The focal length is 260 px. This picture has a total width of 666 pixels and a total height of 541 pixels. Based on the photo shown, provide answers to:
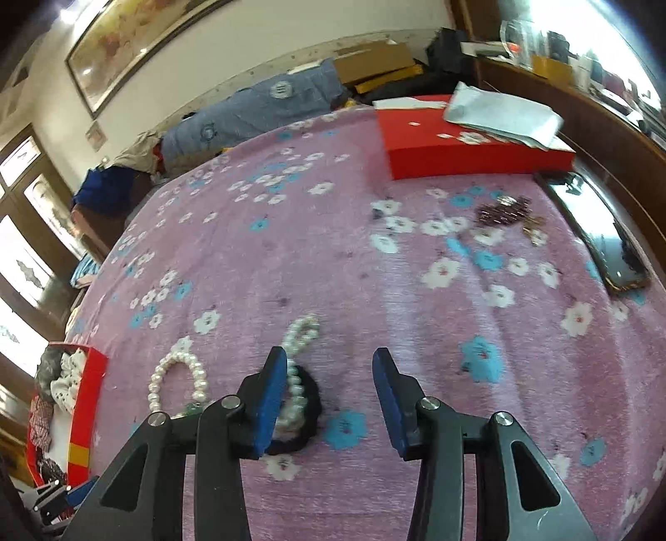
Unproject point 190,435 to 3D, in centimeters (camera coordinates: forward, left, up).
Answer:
(6.3, 4.4, -4.7)

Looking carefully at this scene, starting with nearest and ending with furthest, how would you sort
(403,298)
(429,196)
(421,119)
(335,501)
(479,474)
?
(479,474), (335,501), (403,298), (429,196), (421,119)

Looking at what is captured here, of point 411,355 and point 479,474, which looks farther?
point 411,355

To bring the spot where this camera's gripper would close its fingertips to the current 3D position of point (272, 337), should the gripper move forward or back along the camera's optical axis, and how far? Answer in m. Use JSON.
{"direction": "forward", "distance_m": 0.042}

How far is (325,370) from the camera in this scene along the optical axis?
0.146 m

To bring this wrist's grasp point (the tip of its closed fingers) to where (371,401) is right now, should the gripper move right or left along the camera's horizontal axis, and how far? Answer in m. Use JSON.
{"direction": "right", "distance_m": 0.022}

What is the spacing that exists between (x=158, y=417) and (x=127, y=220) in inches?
73.14

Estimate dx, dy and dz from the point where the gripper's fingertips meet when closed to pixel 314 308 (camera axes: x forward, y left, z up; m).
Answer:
(0.046, 0.011, 0.022)

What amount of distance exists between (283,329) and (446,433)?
0.130 m

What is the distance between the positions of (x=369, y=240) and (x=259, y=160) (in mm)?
309

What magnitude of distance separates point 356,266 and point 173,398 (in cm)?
17.9

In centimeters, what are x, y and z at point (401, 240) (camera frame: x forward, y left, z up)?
(18.7, -5.5, 3.5)

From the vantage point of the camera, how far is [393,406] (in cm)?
7.9

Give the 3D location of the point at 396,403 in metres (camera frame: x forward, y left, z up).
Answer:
(0.078, -0.023, -0.039)

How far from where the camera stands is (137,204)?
1.400 meters

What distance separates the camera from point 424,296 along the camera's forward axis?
0.154 m

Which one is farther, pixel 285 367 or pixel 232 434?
pixel 285 367

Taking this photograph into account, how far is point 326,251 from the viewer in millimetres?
205

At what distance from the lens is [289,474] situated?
4.43 inches

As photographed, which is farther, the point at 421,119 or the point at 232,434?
the point at 421,119

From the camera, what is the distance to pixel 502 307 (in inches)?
5.23

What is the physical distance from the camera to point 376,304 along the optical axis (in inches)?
6.35

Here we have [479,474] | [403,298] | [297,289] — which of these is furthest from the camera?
[297,289]

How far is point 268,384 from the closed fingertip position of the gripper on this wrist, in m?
0.047

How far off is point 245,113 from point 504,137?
1496 mm

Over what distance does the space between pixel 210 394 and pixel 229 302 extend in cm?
8.0

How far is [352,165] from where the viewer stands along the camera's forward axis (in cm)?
28.4
